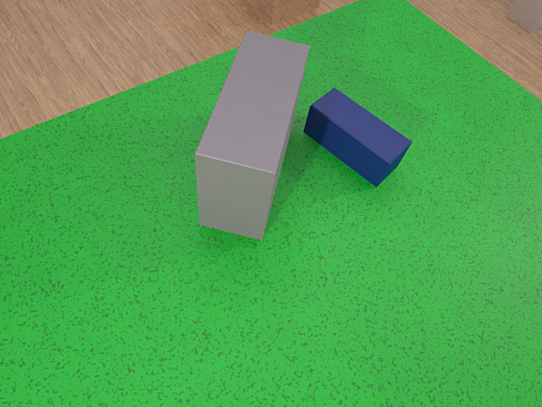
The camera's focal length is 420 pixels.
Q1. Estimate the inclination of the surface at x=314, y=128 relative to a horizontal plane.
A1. approximately 90 degrees

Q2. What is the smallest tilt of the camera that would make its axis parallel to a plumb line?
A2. approximately 33 degrees

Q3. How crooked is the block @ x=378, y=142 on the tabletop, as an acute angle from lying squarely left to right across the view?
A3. approximately 43 degrees

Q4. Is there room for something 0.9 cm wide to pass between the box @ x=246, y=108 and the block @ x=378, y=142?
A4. yes

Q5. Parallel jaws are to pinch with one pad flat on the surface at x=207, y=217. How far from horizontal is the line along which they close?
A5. approximately 0 degrees

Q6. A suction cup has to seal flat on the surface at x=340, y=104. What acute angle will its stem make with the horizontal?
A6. approximately 90 degrees

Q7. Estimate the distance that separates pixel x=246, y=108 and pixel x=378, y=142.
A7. approximately 15.6 cm

